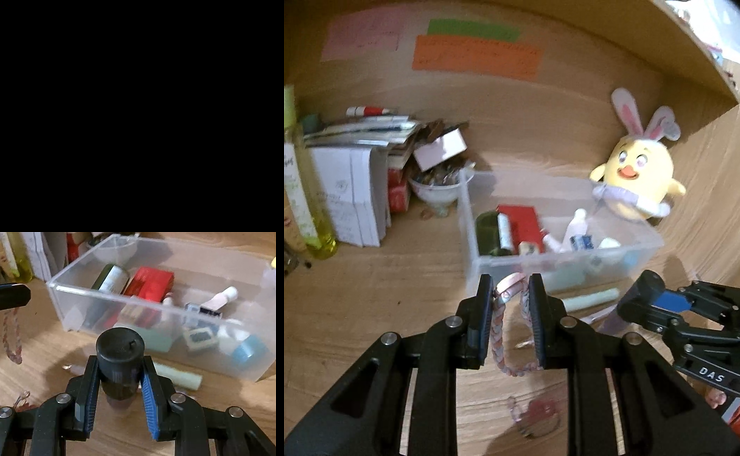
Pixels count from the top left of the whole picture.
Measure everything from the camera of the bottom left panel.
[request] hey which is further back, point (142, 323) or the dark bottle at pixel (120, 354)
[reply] point (142, 323)
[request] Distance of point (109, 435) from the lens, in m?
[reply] around 0.161 m
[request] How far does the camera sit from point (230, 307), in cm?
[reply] around 26.6 cm
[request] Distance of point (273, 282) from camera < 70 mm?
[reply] no
